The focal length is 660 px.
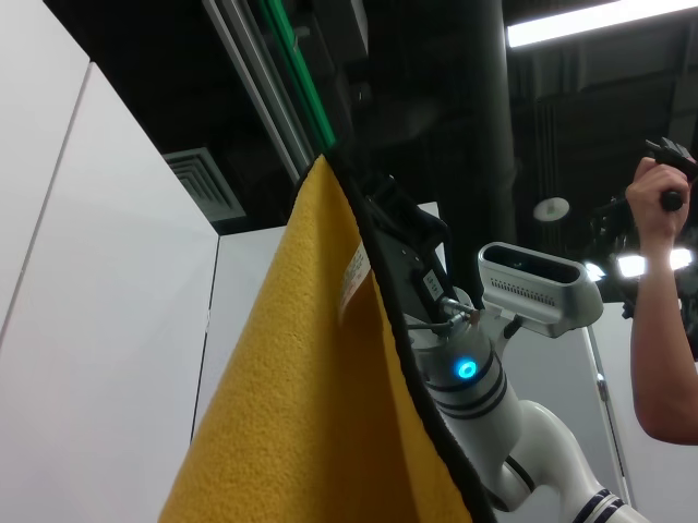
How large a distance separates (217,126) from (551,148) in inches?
89.51

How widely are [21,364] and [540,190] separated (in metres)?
4.463

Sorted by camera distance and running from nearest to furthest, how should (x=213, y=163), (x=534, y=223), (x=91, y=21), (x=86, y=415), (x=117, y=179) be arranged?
(x=86, y=415)
(x=117, y=179)
(x=91, y=21)
(x=213, y=163)
(x=534, y=223)

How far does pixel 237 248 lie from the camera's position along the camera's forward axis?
1.212 metres

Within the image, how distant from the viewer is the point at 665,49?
3.444 metres

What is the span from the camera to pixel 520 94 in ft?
12.184

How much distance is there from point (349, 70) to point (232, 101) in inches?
31.05

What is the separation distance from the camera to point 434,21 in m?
3.253

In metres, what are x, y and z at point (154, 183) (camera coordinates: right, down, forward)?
(-0.289, -0.126, 1.027)

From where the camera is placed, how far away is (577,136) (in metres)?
4.226

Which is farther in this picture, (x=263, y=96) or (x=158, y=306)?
(x=263, y=96)

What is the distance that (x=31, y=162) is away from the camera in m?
0.745

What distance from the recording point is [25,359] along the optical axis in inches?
26.54

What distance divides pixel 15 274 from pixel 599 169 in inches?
172.52

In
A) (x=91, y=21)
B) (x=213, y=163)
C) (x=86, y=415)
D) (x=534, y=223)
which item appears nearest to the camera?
(x=86, y=415)

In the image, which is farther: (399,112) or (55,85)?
(399,112)

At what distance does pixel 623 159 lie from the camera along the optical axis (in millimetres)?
4389

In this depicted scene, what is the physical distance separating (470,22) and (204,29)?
1174 mm

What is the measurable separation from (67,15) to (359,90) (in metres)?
1.556

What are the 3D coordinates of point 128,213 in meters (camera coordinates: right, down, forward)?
(-0.298, -0.073, 0.931)

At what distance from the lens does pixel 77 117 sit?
0.852 meters

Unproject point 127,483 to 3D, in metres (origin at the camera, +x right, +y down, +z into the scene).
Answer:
(-0.256, 0.261, 0.799)

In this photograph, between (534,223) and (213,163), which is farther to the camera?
(534,223)
